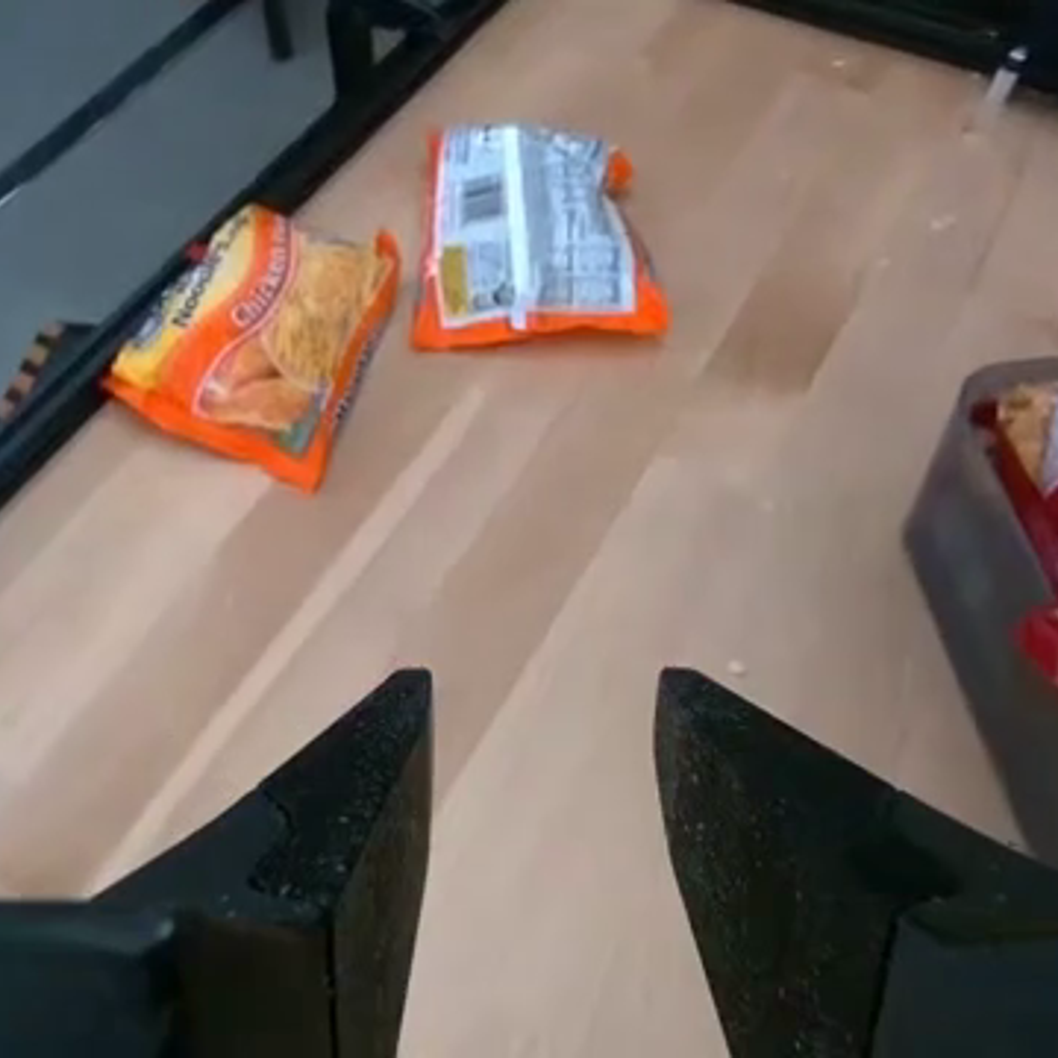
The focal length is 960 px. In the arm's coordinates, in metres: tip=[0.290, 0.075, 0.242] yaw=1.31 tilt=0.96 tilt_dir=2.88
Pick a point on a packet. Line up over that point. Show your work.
Packet: pixel (239, 368)
Spot straight below the gripper: (483, 1029)
Gap right in the picture ~ -0.105 m
Gap up in the picture ~ 0.259 m
Picture right, in the arm's axes = (cos(yaw), sin(yaw)) = (cos(1.31), sin(1.31)) = (0.258, 0.966)
Picture up, in the arm's axes = (-sin(yaw), cos(yaw)) = (-0.966, 0.258)
Move = gap right * picture right + gap up * picture up = -0.105 * (0.258, 0.966) + 0.259 * (-0.966, 0.258) = (-0.277, -0.035) m
Target = tip + move = (0.290, 0.075) + (-0.277, -0.035) = (0.013, 0.040) m
Distance to move = sqrt((-0.277)**2 + (-0.035)**2) = 0.279 m
Lined up to begin with (within 0.02 m)? 0.279 >= 0.02, so no
